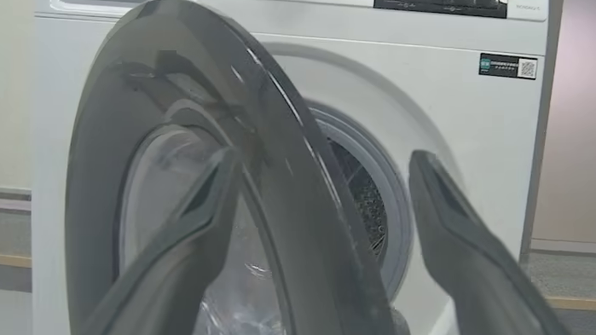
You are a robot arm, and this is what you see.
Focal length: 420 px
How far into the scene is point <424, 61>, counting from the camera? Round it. 46 centimetres, roughly.
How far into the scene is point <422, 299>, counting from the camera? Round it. 53 centimetres, roughly.
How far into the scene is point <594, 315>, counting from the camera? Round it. 115 centimetres, roughly.
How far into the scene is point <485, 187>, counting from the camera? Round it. 48 centimetres, roughly.
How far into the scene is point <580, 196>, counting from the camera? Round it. 130 centimetres, roughly.
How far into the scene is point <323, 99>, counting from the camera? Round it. 49 centimetres, roughly.
